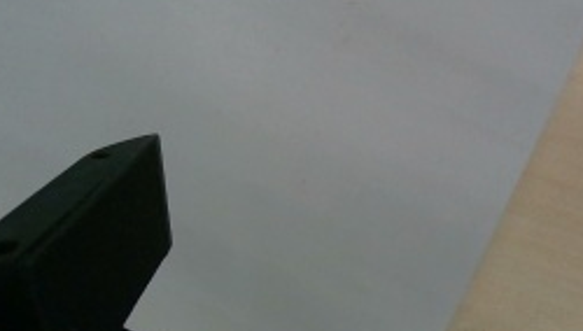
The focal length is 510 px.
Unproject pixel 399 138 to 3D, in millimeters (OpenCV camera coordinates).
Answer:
(71, -17, 324)

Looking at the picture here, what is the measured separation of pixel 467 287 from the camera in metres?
0.349

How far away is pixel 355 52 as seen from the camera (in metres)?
0.325

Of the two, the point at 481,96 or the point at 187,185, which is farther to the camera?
the point at 187,185

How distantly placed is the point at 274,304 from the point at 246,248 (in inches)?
1.66

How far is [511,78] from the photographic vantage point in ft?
1.002

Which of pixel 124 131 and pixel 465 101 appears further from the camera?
pixel 124 131

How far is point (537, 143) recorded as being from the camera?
1.076 ft

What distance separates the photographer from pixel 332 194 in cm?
33.8

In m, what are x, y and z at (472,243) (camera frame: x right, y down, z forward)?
(0.118, 0.051, 0.322)

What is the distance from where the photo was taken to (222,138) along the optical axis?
13.77 inches

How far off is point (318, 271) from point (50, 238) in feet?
0.948

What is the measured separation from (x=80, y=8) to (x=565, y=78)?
12.99 inches

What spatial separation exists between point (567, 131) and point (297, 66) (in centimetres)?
18.8

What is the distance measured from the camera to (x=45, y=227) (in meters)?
0.068

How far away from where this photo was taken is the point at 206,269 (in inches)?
14.25

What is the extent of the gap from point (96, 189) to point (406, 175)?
0.270 meters

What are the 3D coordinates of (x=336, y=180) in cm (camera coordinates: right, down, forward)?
(3.1, 1.0, 33.6)

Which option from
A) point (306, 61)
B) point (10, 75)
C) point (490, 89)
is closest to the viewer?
point (490, 89)

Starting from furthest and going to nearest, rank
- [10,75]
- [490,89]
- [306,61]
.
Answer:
[10,75] → [306,61] → [490,89]

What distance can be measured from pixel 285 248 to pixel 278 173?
50 mm

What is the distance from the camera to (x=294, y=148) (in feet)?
1.115

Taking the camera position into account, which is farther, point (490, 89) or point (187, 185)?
point (187, 185)
